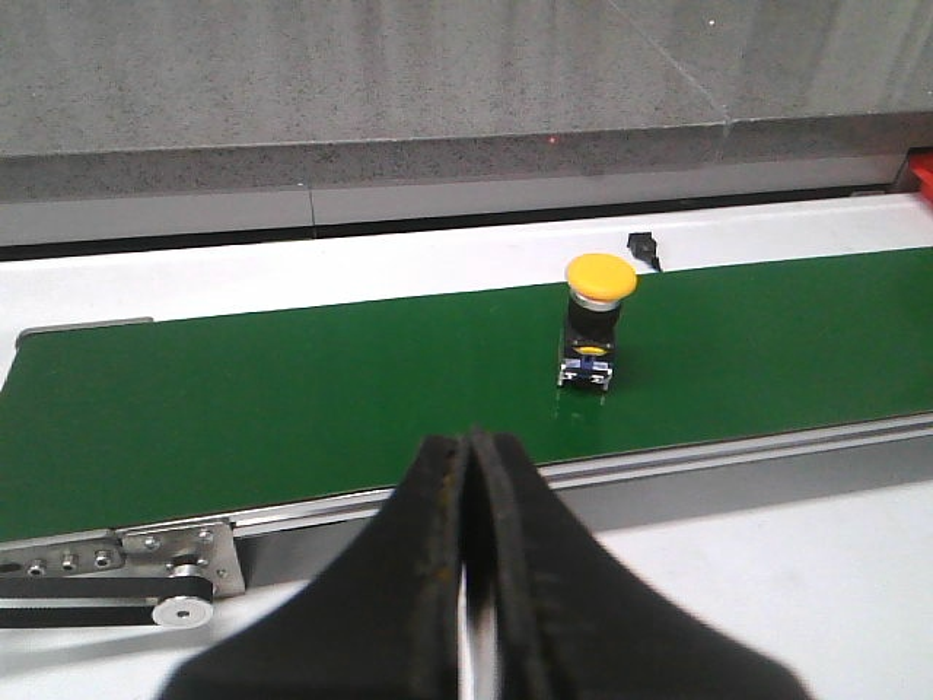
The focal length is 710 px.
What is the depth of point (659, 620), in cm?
6.7
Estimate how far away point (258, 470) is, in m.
0.367
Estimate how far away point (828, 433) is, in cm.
40.2
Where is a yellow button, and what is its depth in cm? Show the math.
Pixel: (598, 276)
Edge pixels: (566, 277), (636, 277)
Apparent size = 636 - 566 = 70 px
True size: about 3.6 cm
Distance = focal length * true size / apparent size = 710 * 3.6 / 70 = 36.5 cm
